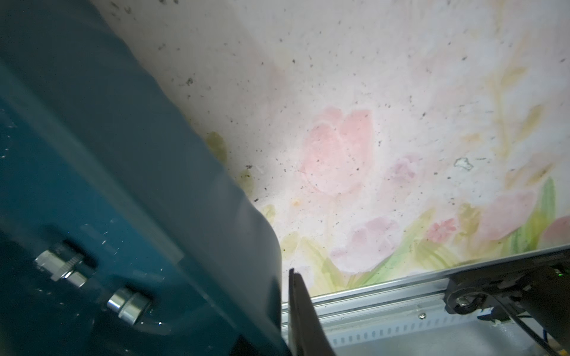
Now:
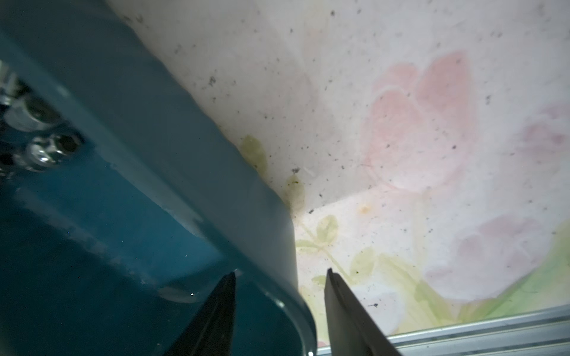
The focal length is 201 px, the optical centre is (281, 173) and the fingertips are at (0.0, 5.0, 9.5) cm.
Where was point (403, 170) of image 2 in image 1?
[325, 179]
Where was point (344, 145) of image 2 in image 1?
[288, 154]
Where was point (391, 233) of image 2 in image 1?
[311, 222]
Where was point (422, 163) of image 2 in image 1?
[338, 176]
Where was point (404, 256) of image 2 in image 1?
[318, 240]
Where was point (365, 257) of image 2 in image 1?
[291, 239]
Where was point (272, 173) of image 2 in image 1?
[229, 165]
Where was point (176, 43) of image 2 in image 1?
[161, 42]
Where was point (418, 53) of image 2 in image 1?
[344, 104]
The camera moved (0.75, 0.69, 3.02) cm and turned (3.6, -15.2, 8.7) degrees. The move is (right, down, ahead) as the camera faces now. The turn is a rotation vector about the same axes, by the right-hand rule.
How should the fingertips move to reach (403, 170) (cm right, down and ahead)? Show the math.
Same point in image 1: (325, 179)
Lens distortion: small
Corrected for the turn = (325, 179) rotated by (-3.6, 15.2, -8.7) degrees = (387, 181)
Parallax in x = 387 - 403 = -16 px
Pixels from centre = 387 - 281 = 106 px
Depth = (focal length * move right - pixels from centre * move ahead) / parallax = (201 * 0.75 - 106 * 3.02) / (-16) = (150.75 - 320.12) / (-16) = -169.37 / (-16) = 10.6 cm
Right of the camera = (x - centre x) * depth / focal length = (403 - 281) * 10.6 / 201 = 6.4 cm
Down from the camera = (y - centre y) * depth / focal length = (170 - 173) * 10.6 / 201 = -0.2 cm
From the fingertips = (right, down, depth) - fingertips = (6.4, -0.2, 10.6) - (0.0, 5.0, 9.5) = (6.4, -5.2, 1.1) cm
Between the fingers? no
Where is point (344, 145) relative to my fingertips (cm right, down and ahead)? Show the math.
Same point in image 1: (288, 154)
Lens distortion: small
Corrected for the turn = (288, 154) rotated by (-3.6, 15.2, -8.7) degrees = (341, 161)
Parallax in y = 161 - 145 = 16 px
Pixels from centre = 161 - 173 = -12 px
Depth = (focal length * move down - pixels from centre * move ahead) / parallax = (201 * 0.69 - (-12) * 3.02) / 16 = (138.69 - (-36.24)) / 16 = 174.93 / 16 = 10.9 cm
Right of the camera = (x - centre x) * depth / focal length = (344 - 281) * 10.9 / 201 = 3.4 cm
Down from the camera = (y - centre y) * depth / focal length = (145 - 173) * 10.9 / 201 = -1.5 cm
From the fingertips = (right, down, depth) - fingertips = (3.4, -1.5, 10.9) - (0.0, 5.0, 9.5) = (3.4, -6.5, 1.4) cm
Between the fingers? no
